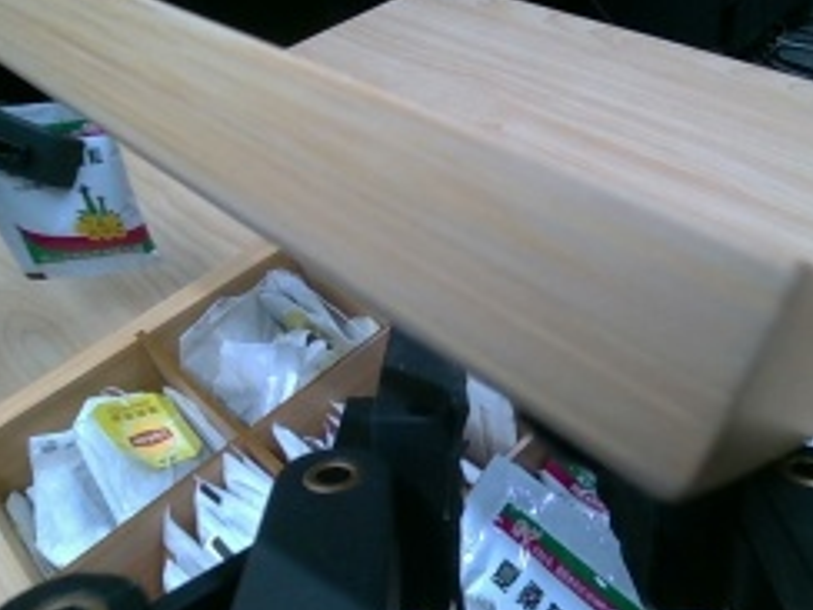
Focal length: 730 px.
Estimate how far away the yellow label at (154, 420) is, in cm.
25.1
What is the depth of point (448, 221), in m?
0.062
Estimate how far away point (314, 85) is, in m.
0.069
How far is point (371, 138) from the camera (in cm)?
6.5
